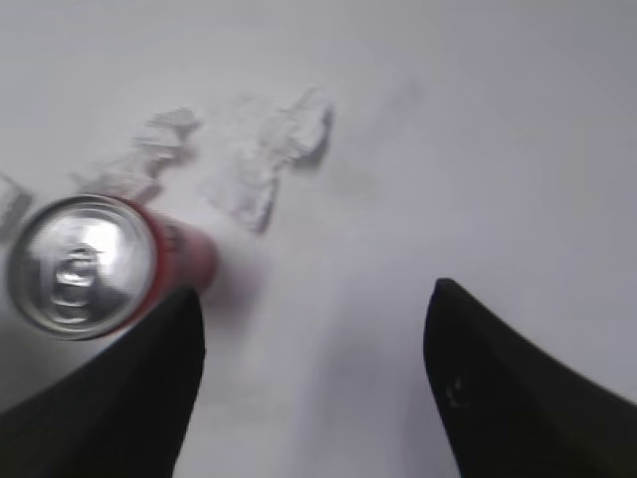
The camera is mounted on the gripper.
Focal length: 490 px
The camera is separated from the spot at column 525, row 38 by 351 millimetres.
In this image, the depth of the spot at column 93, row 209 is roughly 185 millimetres.
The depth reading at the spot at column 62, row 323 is 180 millimetres.
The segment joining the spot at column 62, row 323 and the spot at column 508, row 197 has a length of 279 millimetres.
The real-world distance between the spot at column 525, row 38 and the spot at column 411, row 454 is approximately 296 millimetres.
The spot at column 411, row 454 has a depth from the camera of 316 millimetres.
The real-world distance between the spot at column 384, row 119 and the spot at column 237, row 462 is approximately 244 millimetres.
